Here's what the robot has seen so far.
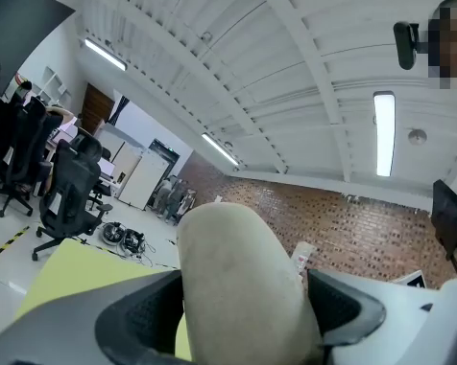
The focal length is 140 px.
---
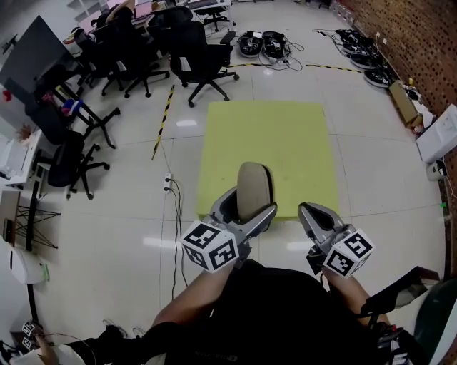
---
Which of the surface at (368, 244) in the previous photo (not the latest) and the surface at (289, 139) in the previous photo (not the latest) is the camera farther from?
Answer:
surface at (289, 139) in the previous photo (not the latest)
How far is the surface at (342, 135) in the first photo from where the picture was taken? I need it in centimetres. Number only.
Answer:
165
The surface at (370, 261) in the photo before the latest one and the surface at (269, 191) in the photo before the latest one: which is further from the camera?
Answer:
surface at (269, 191) in the photo before the latest one
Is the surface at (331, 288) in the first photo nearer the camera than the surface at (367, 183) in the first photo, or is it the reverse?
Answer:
surface at (331, 288) in the first photo
